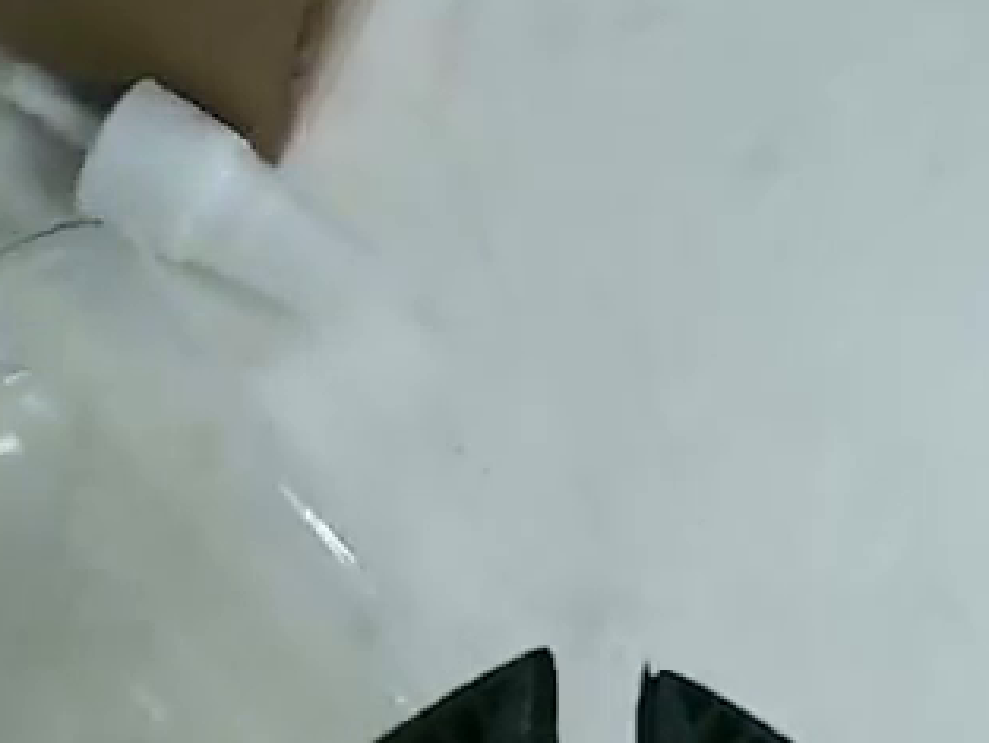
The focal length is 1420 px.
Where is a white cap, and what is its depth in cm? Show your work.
Location: (191, 181)
Endpoints: (127, 235), (204, 116)
Span in the image = √((204 - 127)² + (235 - 116)²) = 142 px
Actual span ≈ 2.2 cm
Distance from the camera = focal length × actual span / span in the image = 1420 × 2.2 / 142 = 22.0 cm
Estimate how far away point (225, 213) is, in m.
0.23
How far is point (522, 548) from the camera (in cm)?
23.9
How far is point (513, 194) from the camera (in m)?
0.27
